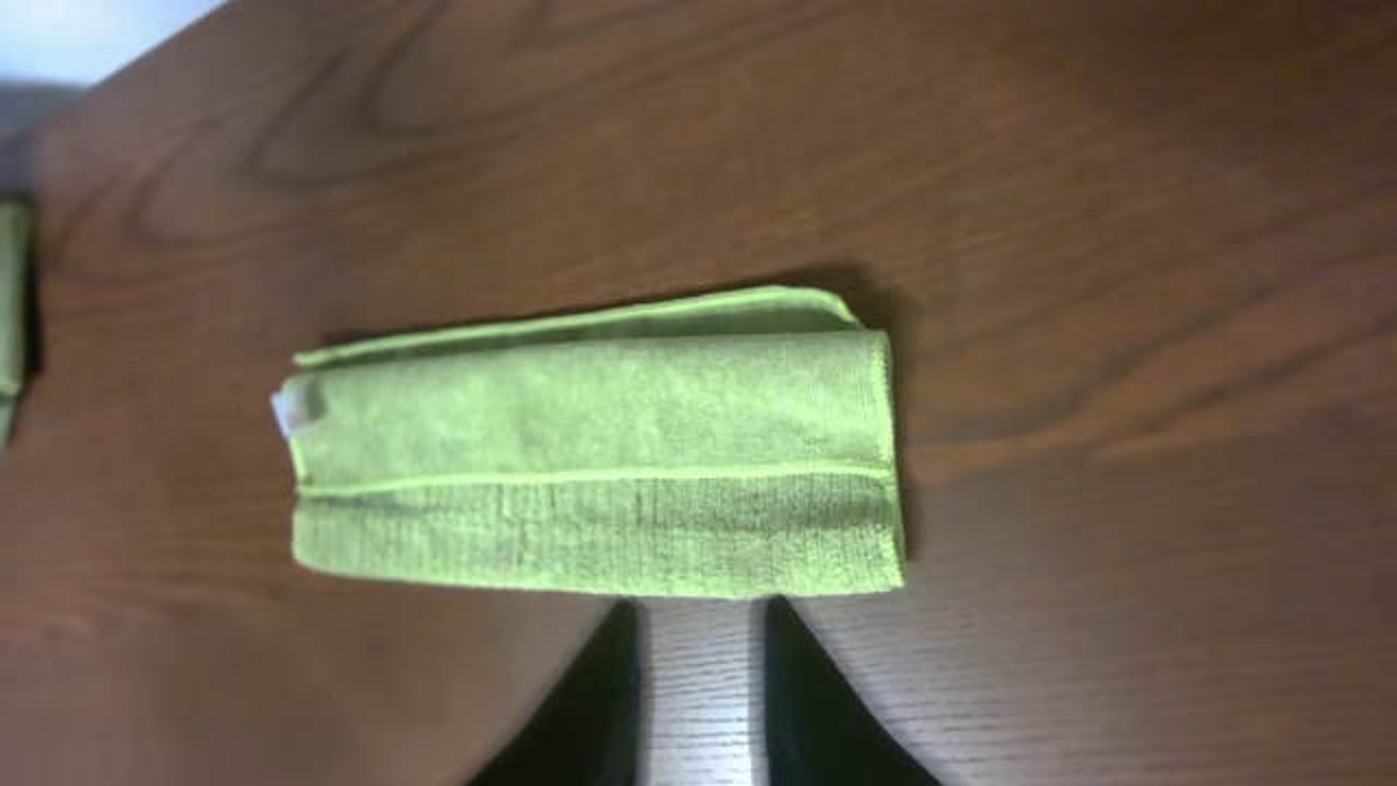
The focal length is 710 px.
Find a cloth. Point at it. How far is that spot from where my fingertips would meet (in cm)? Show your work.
Where the fingertips would meet: at (690, 650), depth ≈ 9.5 cm
Cloth: at (638, 448), depth ≈ 30.1 cm
Ahead = object depth - fingertip depth = 30.1 - 9.5 = 20.6 cm
Right of the fingertips ≈ -2.3 cm
Down from the fingertips ≈ -1.0 cm
Total distance = √(ahead² + right² + down²) = √(20.6² + (-2.3)² + (-1.0)²) = 20.8 cm
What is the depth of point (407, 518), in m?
0.35
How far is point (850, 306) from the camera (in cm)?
28.1
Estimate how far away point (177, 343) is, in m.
0.43
